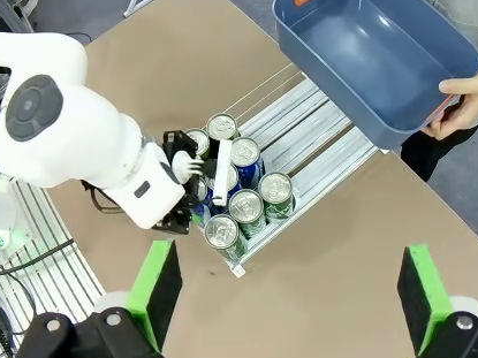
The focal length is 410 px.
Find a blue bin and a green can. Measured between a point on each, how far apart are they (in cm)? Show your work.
Blue bin: pixel (376, 46), depth ≈ 66.4 cm
Green can: pixel (275, 184), depth ≈ 62.4 cm
Difference in the image plane ≈ 27.7 cm
Depth difference = 66.4 - 62.4 = 4.0 cm
Total distance = sqrt(difference in the image plane^2 + depth difference^2) = sqrt(27.7^2 + 4.0^2) = 28.0 cm
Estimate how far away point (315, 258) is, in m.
0.709
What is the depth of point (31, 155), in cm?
33.4
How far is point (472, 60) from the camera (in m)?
0.561
